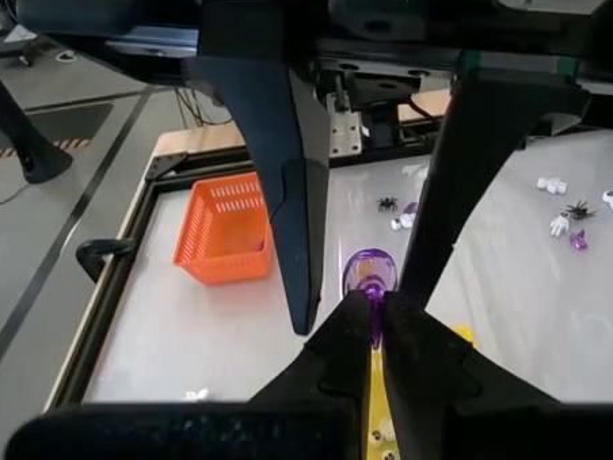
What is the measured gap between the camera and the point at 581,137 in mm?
603

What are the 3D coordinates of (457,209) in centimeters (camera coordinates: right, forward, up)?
(3.8, 10.8, 0.5)

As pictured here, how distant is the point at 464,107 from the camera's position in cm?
9.8

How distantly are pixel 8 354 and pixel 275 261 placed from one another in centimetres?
165.1

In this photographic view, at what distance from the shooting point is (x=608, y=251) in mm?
465

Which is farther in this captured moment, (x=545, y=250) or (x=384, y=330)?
(x=545, y=250)

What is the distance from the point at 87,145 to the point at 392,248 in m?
2.711

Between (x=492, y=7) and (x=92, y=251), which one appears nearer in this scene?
(x=492, y=7)

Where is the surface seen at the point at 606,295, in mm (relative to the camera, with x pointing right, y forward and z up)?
(310, 430, -67)

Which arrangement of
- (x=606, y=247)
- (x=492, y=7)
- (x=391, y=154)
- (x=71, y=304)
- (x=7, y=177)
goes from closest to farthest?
(x=492, y=7), (x=606, y=247), (x=391, y=154), (x=71, y=304), (x=7, y=177)

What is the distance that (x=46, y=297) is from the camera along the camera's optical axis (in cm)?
190.7

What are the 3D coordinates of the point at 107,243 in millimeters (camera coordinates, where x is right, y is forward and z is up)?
(-264, 603, -18)

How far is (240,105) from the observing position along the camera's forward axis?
11.2 cm

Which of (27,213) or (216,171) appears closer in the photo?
(216,171)

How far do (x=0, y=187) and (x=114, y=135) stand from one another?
684mm

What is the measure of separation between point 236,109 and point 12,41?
17.207 ft

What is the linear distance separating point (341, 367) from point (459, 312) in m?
0.423

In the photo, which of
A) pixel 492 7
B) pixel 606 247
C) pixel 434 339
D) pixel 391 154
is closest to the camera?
pixel 434 339

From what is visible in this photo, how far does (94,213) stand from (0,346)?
0.740m

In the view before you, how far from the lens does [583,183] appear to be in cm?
54.0

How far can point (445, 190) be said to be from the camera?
0.108 metres

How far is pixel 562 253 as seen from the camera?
47.6 cm

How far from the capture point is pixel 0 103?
2.291 m
